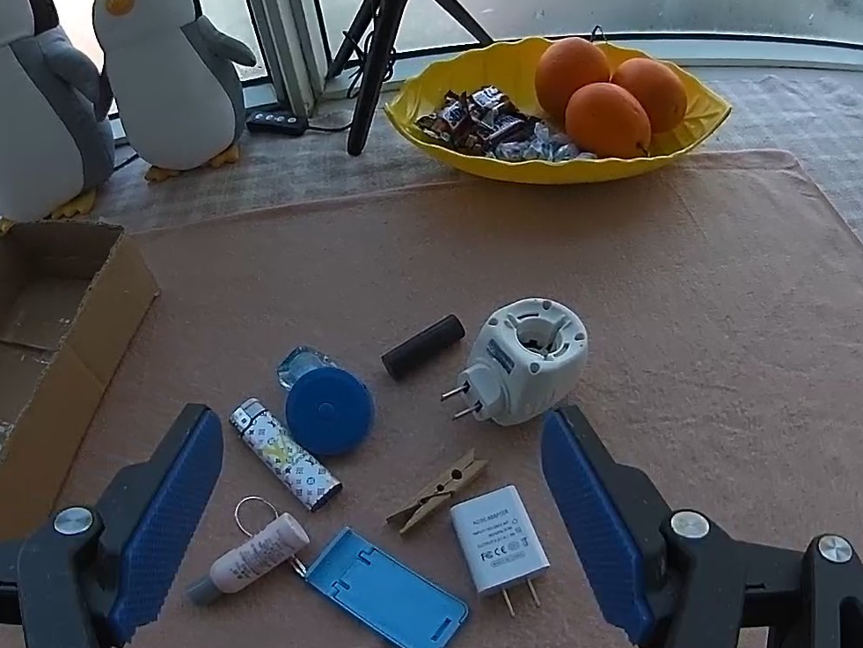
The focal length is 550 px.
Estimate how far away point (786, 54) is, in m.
0.54
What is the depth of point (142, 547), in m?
0.07
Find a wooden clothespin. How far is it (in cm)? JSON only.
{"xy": [433, 498], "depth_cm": 26.0}
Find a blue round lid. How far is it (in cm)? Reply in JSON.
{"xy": [325, 407], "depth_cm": 29.6}
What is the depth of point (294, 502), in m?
0.28
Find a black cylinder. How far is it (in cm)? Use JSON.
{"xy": [448, 332], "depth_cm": 32.8}
